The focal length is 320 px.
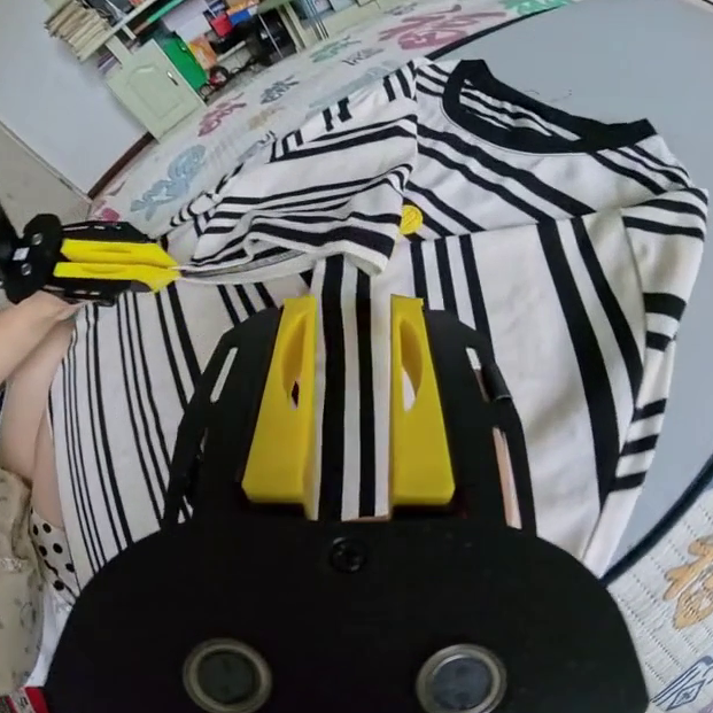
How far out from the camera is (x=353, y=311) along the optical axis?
29.7cm

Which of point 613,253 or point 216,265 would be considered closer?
point 613,253

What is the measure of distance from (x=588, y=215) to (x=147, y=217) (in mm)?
785

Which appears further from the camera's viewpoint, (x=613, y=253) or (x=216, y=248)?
(x=216, y=248)

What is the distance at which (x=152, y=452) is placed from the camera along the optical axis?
347mm

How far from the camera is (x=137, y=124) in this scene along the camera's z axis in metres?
2.37

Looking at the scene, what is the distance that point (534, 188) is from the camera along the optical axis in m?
0.27

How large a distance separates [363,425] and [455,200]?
0.788ft

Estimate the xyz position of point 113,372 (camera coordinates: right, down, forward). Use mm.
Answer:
(-384, 39, 428)

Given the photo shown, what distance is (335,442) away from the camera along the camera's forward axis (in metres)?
0.27

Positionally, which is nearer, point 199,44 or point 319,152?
point 319,152

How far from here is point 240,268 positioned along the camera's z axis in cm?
38.1

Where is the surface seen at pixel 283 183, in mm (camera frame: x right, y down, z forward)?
(-108, -248, 415)

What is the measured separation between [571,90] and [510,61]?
0.441 ft

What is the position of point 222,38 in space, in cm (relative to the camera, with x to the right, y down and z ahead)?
(-133.0, -301.3, 195.5)

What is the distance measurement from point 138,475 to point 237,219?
377 mm

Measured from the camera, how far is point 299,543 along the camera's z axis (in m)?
0.05

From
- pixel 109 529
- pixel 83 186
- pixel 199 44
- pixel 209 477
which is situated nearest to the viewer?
pixel 209 477

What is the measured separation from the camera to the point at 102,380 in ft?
1.42

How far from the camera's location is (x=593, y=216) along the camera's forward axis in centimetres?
23.1

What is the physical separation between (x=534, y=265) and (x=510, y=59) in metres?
0.43

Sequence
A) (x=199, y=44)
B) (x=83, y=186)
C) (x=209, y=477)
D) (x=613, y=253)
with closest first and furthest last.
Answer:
(x=209, y=477), (x=613, y=253), (x=199, y=44), (x=83, y=186)

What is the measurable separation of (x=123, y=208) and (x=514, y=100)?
0.90m
